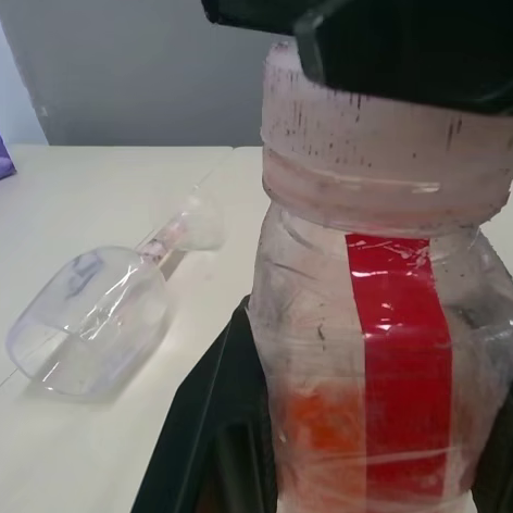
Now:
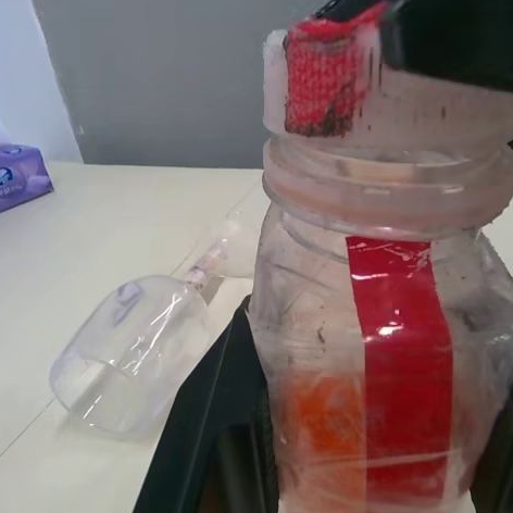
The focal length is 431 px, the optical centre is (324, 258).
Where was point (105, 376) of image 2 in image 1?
[65, 344]
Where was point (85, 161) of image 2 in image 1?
[50, 143]
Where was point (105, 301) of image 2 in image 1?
[61, 272]
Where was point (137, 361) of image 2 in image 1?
[95, 329]
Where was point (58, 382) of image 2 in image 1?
[16, 350]
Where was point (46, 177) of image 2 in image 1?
[7, 159]
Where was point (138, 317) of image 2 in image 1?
[94, 287]
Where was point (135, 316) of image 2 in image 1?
[91, 286]
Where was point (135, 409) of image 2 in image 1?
[94, 373]
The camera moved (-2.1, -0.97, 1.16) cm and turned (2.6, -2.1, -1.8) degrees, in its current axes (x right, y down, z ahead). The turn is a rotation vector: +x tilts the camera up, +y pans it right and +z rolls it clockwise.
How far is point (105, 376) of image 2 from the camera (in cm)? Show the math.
In image 1: (65, 344)
Lens distortion: small
Corrected for the turn = (65, 344) rotated by (-2.6, 2.1, 1.8) degrees = (81, 355)
Disparity in x = 81 - 105 = -24 px
Pixels from centre = 81 - 324 = -243 px
Depth = (focal length * move right - pixels from centre * move ahead) / disparity = (431 * (-2.1) - (-243) * 1.16) / (-24) = (-905.1 - (-281.88)) / (-24) = -623.22 / (-24) = 26.0 cm
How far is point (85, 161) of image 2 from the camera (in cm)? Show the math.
In image 1: (50, 143)
Lens distortion: small
Corrected for the turn = (50, 143) rotated by (-2.6, 2.1, 1.8) degrees = (78, 158)
Disparity in x = 78 - 85 = -7 px, too small to triangulate
Estimated depth ~ 76.5 cm
